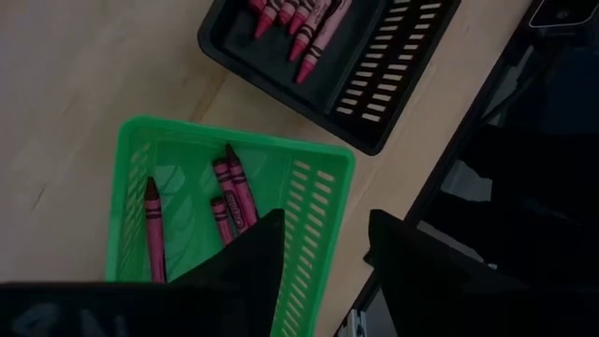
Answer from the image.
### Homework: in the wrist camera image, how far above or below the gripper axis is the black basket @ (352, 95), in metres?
Go 0.034 meters up.

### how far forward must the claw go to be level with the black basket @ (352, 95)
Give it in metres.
I'd say 0.110 meters.

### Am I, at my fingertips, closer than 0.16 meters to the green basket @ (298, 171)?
yes

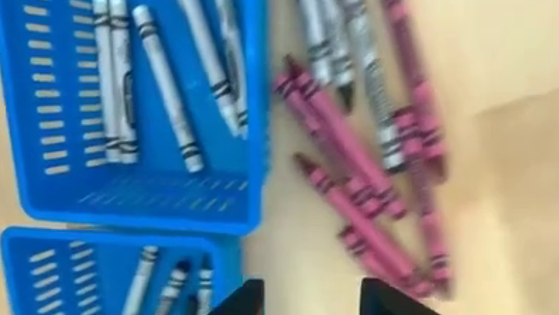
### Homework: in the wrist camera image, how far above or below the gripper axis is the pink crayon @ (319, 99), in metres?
Go 0.032 meters up.

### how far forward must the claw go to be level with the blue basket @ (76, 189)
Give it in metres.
I'd say 0.117 meters.

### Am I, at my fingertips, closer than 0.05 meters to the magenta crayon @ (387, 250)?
no

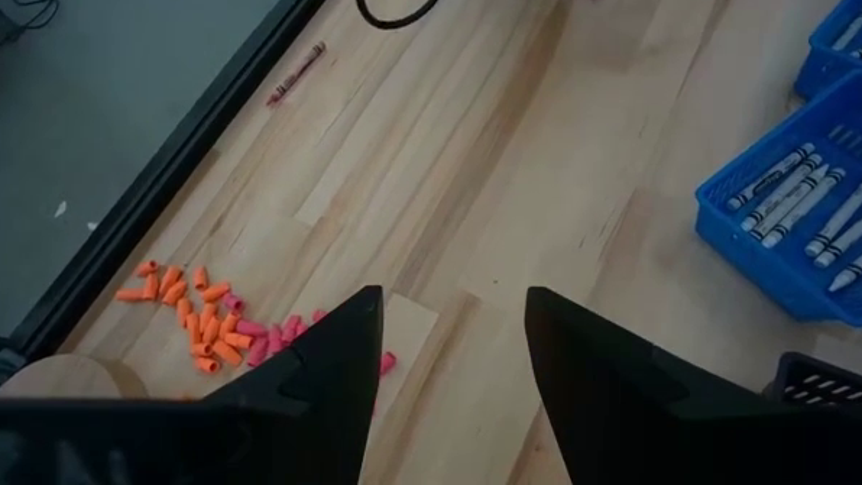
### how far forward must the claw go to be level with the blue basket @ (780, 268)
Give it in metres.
I'd say 0.163 meters.

